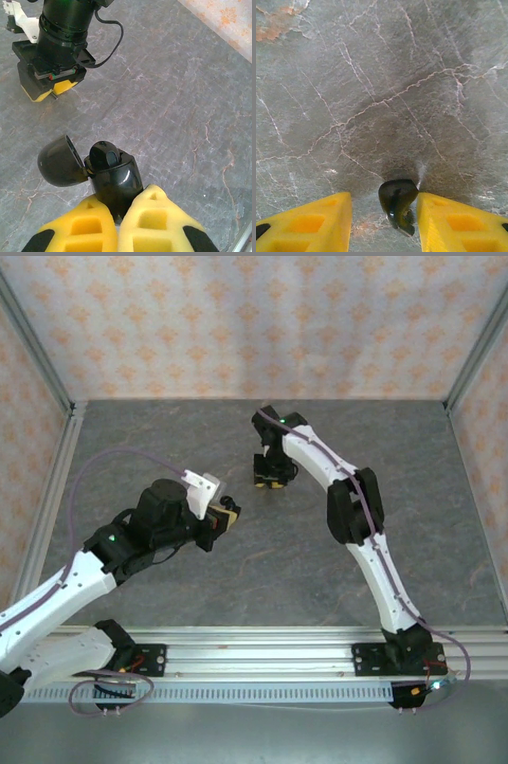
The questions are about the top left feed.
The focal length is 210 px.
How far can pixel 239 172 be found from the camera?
1.316 feet

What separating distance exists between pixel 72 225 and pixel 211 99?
0.476 metres

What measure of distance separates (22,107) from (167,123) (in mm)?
268

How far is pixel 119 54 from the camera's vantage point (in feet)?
1.545

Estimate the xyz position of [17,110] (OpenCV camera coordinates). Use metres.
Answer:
(-0.181, -0.026, 0.336)

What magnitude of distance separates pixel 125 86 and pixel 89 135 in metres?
0.138

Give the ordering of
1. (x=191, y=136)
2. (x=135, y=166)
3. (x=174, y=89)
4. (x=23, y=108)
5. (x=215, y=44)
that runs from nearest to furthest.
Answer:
(x=135, y=166), (x=23, y=108), (x=191, y=136), (x=174, y=89), (x=215, y=44)

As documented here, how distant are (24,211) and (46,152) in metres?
0.237

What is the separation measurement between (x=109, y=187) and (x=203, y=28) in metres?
0.680

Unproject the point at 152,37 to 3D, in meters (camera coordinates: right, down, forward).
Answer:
(0.069, -0.230, 0.538)

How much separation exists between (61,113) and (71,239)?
317 mm

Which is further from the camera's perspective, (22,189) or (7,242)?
(22,189)

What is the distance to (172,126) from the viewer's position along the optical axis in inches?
16.17

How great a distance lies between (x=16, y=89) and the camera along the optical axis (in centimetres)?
35.4

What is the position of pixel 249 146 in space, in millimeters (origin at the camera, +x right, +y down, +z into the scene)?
(260, 44, 442)

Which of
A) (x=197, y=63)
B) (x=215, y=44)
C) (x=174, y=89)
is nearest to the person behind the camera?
(x=174, y=89)

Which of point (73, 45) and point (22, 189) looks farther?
point (22, 189)

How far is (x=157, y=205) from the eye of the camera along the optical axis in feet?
0.244

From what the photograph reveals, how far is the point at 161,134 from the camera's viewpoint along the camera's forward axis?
1.290ft

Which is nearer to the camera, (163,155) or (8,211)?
(8,211)

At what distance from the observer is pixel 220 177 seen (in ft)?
1.259

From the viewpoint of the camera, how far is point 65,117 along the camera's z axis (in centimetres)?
35.4

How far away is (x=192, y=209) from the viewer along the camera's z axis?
1.110ft
